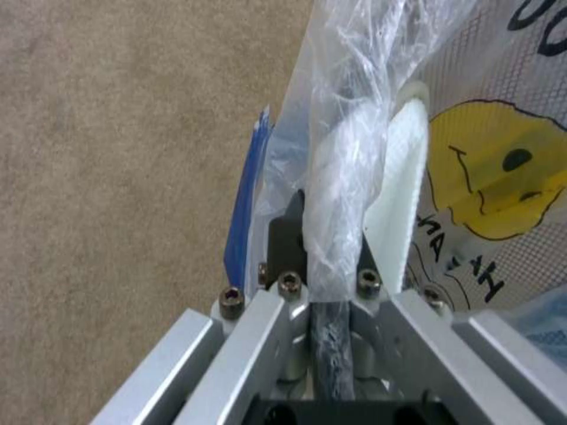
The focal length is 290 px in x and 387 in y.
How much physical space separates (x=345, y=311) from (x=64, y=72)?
0.460 metres

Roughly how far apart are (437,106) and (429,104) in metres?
0.014

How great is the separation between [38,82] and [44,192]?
0.117 meters

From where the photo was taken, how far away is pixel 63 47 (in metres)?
0.393

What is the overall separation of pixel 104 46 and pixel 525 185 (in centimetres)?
49.7

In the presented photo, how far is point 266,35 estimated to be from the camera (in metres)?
0.481

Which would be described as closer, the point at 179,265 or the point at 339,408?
the point at 339,408

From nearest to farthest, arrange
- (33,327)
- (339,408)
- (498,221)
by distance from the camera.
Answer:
(339,408) < (498,221) < (33,327)

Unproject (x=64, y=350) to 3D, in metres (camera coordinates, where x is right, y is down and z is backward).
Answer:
(-0.242, 0.111, -0.314)

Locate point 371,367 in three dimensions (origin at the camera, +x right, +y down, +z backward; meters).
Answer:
(0.029, 0.038, -0.097)

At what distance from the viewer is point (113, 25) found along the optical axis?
41.8 centimetres

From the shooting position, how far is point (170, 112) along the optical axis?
16.02 inches

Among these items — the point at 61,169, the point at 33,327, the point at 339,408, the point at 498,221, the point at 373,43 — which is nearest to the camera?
the point at 339,408

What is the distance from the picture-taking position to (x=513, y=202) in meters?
0.202

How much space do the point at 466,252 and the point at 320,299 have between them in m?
0.190

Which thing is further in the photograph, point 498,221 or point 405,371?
point 498,221

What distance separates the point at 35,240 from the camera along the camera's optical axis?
0.331m

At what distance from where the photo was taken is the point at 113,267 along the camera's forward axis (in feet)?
1.129

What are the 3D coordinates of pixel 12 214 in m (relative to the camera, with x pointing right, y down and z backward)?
(-0.315, -0.001, -0.332)

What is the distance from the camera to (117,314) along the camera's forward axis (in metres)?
0.334

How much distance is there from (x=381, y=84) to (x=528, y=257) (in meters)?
0.170

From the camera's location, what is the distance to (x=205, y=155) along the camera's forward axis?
40.6cm

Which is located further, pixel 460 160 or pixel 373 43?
pixel 460 160
